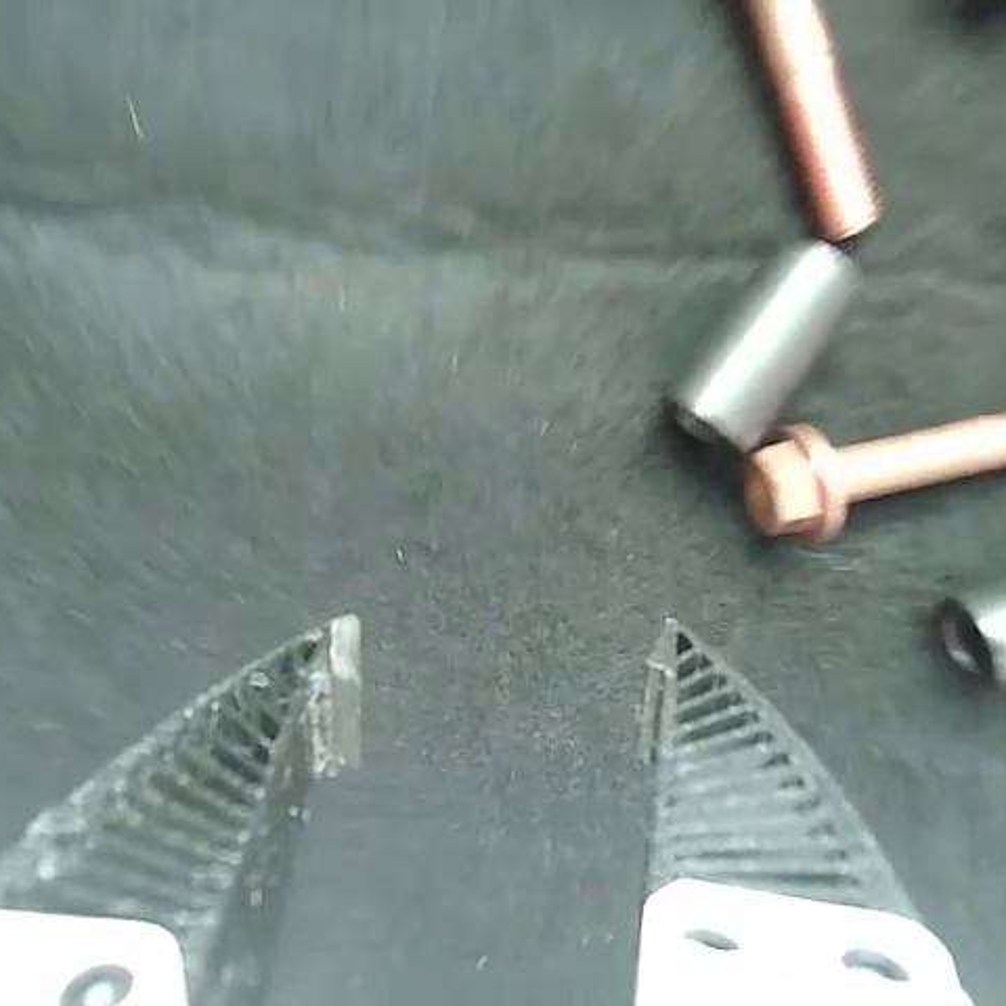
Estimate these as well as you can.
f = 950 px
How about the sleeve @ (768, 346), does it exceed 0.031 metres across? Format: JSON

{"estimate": false}

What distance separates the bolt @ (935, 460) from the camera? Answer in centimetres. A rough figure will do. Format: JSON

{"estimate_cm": 15}

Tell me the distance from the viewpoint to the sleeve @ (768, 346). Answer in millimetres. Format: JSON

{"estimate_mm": 147}

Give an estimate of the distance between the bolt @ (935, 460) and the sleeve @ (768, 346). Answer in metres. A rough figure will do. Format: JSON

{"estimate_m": 0.04}

